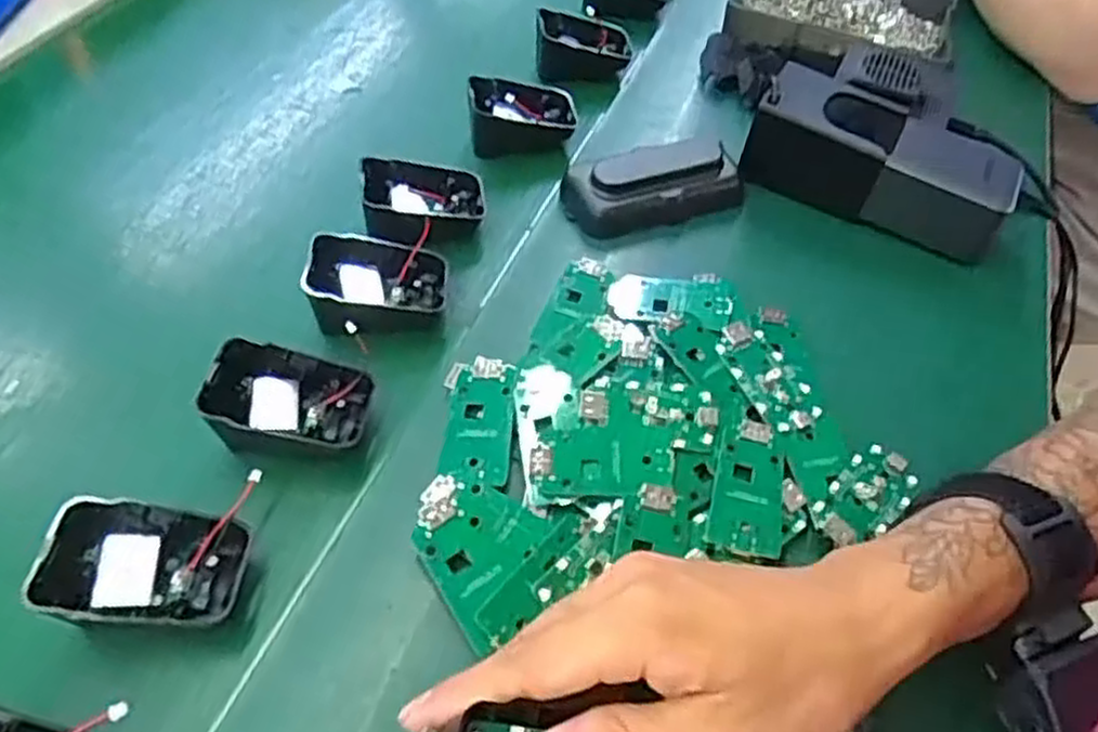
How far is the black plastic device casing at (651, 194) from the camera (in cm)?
49.5
